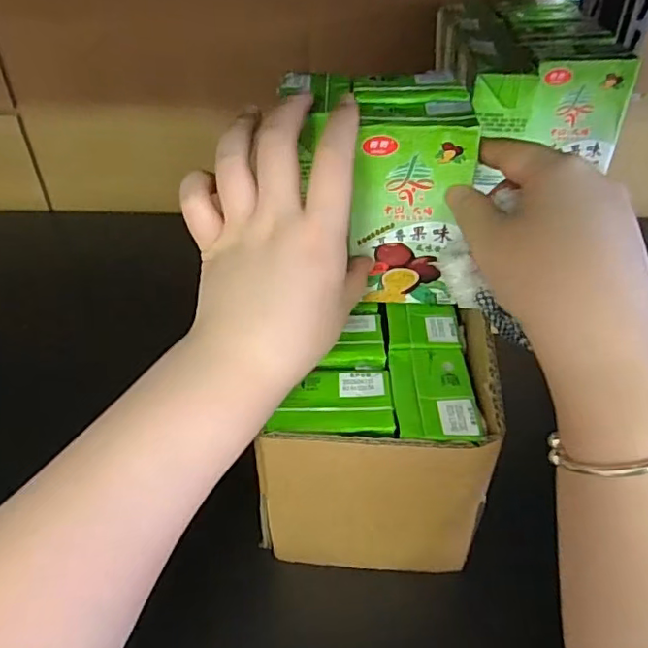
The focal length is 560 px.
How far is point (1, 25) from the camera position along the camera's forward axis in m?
0.56

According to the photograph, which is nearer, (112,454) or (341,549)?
(112,454)

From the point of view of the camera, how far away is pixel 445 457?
25.2 cm

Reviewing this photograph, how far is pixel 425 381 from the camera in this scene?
285mm

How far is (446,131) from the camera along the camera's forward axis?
27.3cm

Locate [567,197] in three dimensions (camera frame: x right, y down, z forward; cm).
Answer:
(9.7, -5.1, 22.2)

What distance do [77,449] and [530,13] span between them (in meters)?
0.46

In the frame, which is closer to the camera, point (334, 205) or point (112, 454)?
point (112, 454)

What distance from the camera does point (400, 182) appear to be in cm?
29.3

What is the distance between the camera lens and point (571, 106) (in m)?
0.37

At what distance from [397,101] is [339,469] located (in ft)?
0.65

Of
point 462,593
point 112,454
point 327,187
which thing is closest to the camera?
point 112,454

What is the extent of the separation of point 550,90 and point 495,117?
44 millimetres

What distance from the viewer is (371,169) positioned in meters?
0.29

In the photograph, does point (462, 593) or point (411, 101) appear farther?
point (462, 593)

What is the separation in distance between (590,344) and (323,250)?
0.380 feet

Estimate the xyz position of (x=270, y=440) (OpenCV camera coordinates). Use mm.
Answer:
(-25, 54, 257)

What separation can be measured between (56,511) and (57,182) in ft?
1.85

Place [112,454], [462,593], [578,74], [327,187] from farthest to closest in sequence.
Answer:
[462,593], [578,74], [327,187], [112,454]

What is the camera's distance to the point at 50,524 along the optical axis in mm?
197

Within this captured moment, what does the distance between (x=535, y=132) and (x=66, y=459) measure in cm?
34.9

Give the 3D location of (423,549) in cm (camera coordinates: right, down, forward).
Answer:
(5.4, 12.3, 30.2)

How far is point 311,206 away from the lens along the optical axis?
0.25 m
